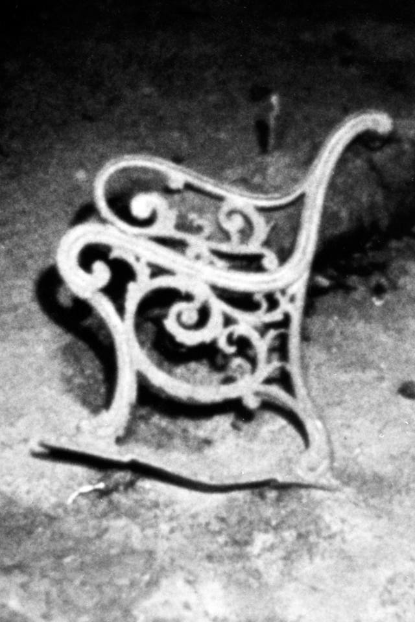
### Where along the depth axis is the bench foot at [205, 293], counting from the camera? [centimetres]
215.2 cm

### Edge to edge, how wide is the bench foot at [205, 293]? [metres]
0.650 m

